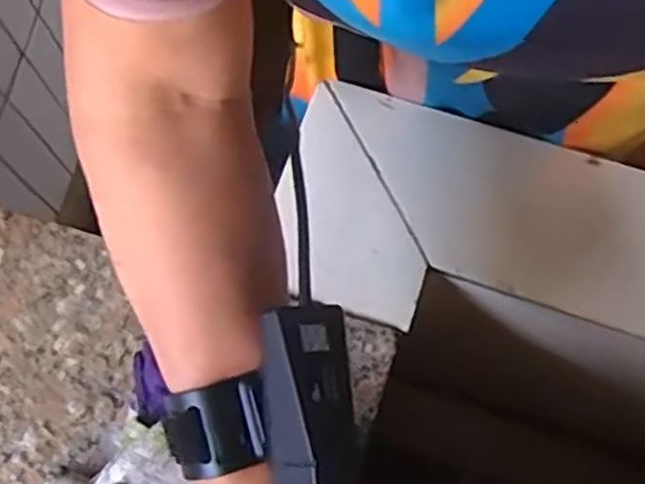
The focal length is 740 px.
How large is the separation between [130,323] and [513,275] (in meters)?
0.237

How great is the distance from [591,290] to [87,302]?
0.311 meters

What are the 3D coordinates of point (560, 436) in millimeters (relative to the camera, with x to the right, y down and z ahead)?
(346, 283, 1101)

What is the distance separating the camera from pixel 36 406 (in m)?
0.437

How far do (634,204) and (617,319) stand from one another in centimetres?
7.8

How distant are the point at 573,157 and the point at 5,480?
1.308 ft

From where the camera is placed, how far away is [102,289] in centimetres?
45.3

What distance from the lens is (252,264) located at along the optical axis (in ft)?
0.992

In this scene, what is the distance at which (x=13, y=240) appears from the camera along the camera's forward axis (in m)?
0.468

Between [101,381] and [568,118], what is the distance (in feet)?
1.024

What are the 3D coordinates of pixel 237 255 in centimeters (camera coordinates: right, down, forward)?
(-3.5, 0.5, 29.7)

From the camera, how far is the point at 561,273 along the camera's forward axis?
0.464 m

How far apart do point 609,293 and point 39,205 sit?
0.797 m

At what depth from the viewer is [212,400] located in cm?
29.8

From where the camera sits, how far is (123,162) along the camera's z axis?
0.915ft

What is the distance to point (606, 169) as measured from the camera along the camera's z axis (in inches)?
19.00

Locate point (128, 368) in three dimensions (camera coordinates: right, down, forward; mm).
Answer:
(-117, 75, 442)

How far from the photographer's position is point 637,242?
0.473m
